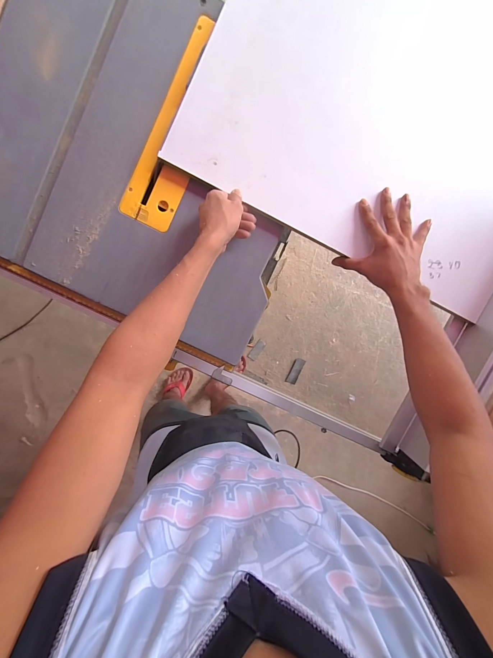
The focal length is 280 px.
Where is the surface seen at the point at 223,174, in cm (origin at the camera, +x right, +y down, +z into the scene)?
(-4.0, -27.1, 48.2)

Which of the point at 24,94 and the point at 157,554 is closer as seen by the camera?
the point at 157,554

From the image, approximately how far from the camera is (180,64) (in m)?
0.470

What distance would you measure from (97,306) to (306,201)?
437 mm

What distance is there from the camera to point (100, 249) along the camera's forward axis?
0.510 meters

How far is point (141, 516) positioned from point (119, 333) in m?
0.193

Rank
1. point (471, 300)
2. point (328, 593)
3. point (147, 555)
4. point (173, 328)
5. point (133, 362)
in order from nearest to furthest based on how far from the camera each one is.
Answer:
1. point (328, 593)
2. point (147, 555)
3. point (133, 362)
4. point (173, 328)
5. point (471, 300)

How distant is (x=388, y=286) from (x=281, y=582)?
0.433 m

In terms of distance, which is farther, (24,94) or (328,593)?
(24,94)

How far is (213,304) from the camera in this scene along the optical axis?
1.714 ft

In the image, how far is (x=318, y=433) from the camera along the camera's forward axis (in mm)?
1420

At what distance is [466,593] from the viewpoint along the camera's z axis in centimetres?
19.1

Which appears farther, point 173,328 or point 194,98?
point 194,98

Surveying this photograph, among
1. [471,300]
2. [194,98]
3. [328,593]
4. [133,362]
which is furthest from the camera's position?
[471,300]

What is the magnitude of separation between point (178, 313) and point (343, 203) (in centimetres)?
35.9

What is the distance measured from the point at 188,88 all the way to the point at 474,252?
1.922 ft

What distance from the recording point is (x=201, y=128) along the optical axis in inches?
18.55

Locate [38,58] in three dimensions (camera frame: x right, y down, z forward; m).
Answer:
(-0.354, -0.460, 0.469)

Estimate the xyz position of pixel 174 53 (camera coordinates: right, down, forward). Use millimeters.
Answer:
(-125, -479, 479)

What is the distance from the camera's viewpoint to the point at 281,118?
47.1cm

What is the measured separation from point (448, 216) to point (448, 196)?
0.034 m

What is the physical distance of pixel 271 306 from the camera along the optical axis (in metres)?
1.395

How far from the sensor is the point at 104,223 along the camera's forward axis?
0.503 meters
